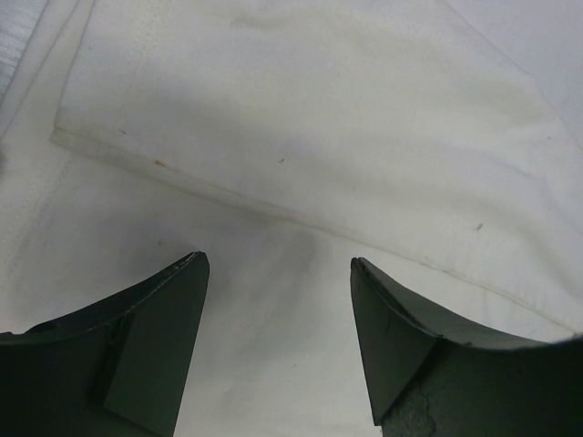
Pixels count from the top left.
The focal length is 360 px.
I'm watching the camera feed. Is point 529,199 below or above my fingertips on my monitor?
above
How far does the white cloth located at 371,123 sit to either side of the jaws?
4.5 centimeters right
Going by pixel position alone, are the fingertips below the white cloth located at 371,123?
yes
